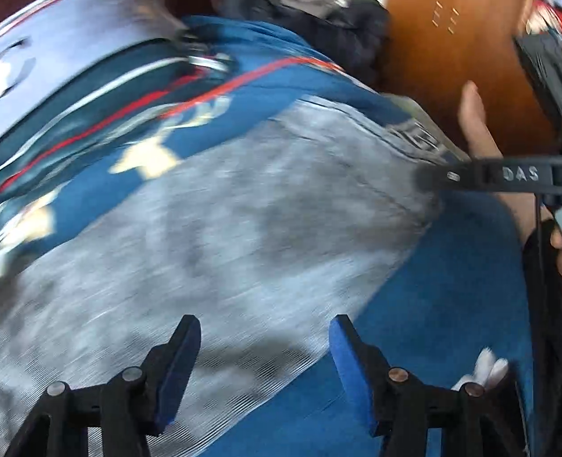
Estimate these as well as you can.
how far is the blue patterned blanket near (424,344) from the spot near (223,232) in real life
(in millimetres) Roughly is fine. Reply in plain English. Measured point to point, the spot near (223,232) and the blue patterned blanket near (424,344) are 160 mm apart.
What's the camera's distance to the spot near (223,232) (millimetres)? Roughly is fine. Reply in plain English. In this image, the depth of the spot near (223,232) is roughly 188 mm.
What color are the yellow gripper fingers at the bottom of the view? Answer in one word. Black, not yellow.
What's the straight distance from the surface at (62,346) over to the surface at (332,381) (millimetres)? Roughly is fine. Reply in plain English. The real-world distance between the surface at (62,346) and the surface at (332,381) is approximately 189 mm.
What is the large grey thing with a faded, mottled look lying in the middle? It is a piece of grey fabric, possibly a garment, laid out flat.
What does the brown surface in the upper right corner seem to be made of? It seems to be made of wood.
